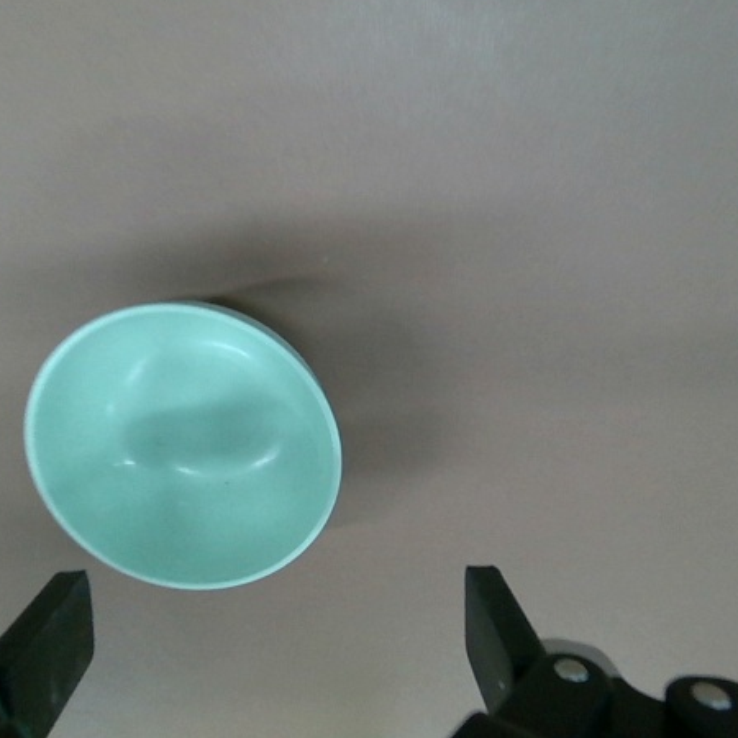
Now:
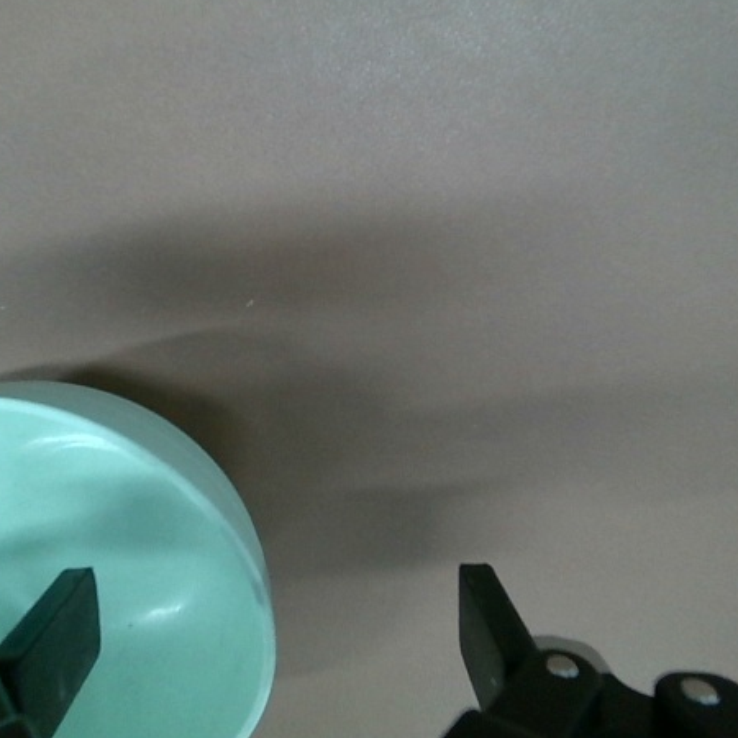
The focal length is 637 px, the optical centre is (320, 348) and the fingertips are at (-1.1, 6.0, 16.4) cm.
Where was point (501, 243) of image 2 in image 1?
[495, 231]
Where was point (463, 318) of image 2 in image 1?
[468, 280]
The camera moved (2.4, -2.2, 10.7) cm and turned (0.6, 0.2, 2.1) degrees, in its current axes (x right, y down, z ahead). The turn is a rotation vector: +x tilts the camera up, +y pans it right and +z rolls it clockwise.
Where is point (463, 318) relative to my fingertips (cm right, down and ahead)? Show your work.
Match in image 1: (468, 280)
Lens distortion: small
Without the rotation = (468, 280) rotated by (-0.6, -0.2, -2.1) degrees = (463, 281)
Disparity in y = 281 - 318 = -37 px
Pixels from centre = 281 - 348 = -67 px
Depth = (focal length * move down - pixels from centre * move ahead) / disparity = (637 * (-2.2) - (-67) * 10.7) / (-37) = (-1401.4 - (-716.9)) / (-37) = -684.5 / (-37) = 18.5 cm
Right of the camera = (x - centre x) * depth / focal length = (463 - 320) * 18.5 / 637 = 4.2 cm
Down from the camera = (y - centre y) * depth / focal length = (318 - 348) * 18.5 / 637 = -0.9 cm
From the fingertips = (right, down, depth) - fingertips = (4.2, -0.9, 18.5) - (-1.1, 6.0, 16.4) = (5.3, -6.9, 2.1) cm
Between the fingers? no
